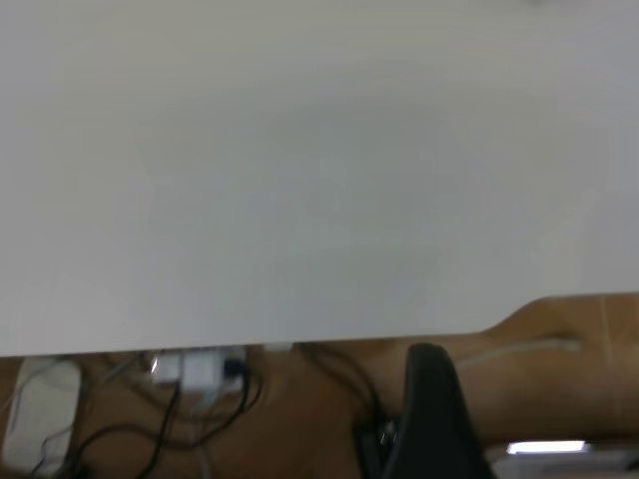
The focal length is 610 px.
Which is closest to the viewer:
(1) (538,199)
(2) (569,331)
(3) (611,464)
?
(1) (538,199)

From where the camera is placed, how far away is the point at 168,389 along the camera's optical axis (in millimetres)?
1432

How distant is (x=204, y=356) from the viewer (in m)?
1.323

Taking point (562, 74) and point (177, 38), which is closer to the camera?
point (562, 74)

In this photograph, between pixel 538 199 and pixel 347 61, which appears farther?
pixel 347 61

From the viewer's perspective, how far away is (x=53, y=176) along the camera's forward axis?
51.8 centimetres

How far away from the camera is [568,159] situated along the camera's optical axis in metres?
0.478

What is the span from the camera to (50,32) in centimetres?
54.4

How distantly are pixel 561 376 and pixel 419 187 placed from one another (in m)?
1.044

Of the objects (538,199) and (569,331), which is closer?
(538,199)

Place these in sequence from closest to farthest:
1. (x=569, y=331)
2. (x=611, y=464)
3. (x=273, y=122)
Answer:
1. (x=273, y=122)
2. (x=611, y=464)
3. (x=569, y=331)

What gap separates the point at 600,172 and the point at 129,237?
0.376 meters

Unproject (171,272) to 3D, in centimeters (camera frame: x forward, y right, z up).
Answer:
(49.3, -12.5, -2.1)

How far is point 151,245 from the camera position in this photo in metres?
0.499

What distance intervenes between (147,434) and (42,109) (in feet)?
3.501

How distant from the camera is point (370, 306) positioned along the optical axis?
1.550 ft

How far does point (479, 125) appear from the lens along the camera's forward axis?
19.30 inches

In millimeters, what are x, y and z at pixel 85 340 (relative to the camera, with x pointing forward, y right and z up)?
(491, -192, -75)

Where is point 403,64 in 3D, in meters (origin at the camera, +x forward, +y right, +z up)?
(0.506, 0.064, 0.151)

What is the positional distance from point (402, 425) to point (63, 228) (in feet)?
1.557

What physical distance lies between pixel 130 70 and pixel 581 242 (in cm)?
39.6

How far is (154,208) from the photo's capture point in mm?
504

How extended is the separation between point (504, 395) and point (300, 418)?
46.1 cm
